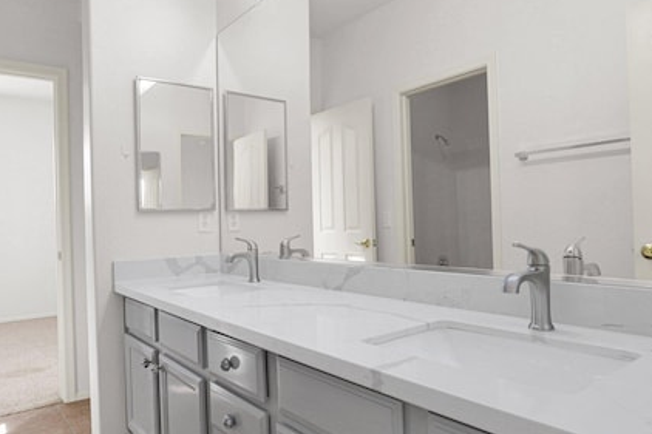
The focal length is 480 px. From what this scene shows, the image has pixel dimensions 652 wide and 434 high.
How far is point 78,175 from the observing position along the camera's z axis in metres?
2.88

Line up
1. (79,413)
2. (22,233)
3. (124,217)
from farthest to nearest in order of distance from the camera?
(22,233), (79,413), (124,217)

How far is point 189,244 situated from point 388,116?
1.31 meters

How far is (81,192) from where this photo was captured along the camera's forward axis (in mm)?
2904

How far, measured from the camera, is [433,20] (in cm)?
150

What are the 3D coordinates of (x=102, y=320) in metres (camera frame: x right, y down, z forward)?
(-1.04, 0.48, 2.15)

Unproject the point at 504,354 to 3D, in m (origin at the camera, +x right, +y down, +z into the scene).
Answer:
(0.40, 0.31, 1.10)

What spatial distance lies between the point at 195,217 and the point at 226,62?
824mm

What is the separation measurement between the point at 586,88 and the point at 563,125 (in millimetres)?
93

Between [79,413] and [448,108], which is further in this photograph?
[79,413]

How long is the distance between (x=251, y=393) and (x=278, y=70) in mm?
1452

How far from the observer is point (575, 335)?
111cm

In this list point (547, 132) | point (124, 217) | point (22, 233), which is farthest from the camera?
point (22, 233)

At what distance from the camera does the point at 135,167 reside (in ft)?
7.46

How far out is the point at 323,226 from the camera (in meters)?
1.92

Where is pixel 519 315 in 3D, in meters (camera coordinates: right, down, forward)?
(0.50, 0.26, 1.29)

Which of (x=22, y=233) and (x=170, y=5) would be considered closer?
(x=170, y=5)

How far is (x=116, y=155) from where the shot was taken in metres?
2.22

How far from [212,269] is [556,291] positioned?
172cm

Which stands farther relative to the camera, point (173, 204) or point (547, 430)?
point (173, 204)

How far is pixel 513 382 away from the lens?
817 millimetres

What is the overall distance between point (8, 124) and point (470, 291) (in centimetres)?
581

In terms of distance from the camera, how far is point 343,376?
0.93 meters
